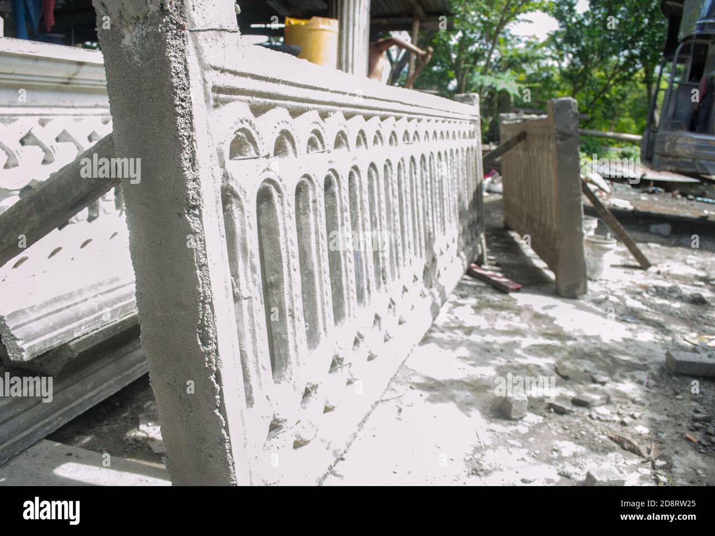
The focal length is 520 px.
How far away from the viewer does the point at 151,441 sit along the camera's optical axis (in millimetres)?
2650

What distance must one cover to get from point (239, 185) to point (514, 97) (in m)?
14.8

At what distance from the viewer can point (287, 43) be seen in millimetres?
3811

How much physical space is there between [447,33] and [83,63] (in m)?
12.6

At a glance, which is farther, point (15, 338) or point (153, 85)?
point (15, 338)

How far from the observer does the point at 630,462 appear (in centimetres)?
259

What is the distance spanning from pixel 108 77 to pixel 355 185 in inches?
54.4

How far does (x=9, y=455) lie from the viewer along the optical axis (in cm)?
228

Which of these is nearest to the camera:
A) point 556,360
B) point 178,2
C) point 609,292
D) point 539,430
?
point 178,2

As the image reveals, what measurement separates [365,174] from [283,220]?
0.87 m

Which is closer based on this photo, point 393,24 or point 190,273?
point 190,273

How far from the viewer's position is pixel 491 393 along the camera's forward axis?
3.21m

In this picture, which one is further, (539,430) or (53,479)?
(539,430)

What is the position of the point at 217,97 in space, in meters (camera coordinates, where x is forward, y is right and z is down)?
(1.54, -0.41, -0.50)

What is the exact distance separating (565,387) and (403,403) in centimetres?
110

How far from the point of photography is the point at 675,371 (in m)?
3.50

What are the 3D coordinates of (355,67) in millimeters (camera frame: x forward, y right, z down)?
(4602, -20, -1768)

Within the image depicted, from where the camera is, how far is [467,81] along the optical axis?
560 inches

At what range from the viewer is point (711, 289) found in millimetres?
5502

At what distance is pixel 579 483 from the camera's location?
2.41 metres

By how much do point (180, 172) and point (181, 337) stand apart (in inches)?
19.0

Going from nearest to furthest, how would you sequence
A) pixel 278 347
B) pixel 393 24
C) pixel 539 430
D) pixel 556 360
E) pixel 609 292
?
pixel 278 347
pixel 539 430
pixel 556 360
pixel 609 292
pixel 393 24

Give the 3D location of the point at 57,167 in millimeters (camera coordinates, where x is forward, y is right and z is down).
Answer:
(2699, -1544, -518)
